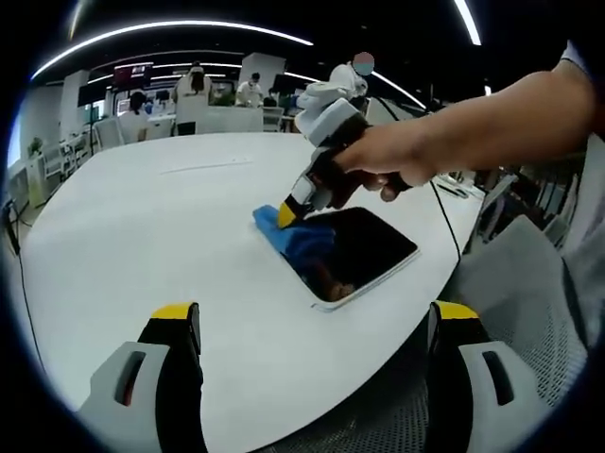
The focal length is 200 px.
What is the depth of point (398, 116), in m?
1.208
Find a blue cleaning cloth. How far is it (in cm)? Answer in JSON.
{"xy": [303, 244], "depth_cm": 26.2}
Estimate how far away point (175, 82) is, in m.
3.247
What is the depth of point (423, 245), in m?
0.355
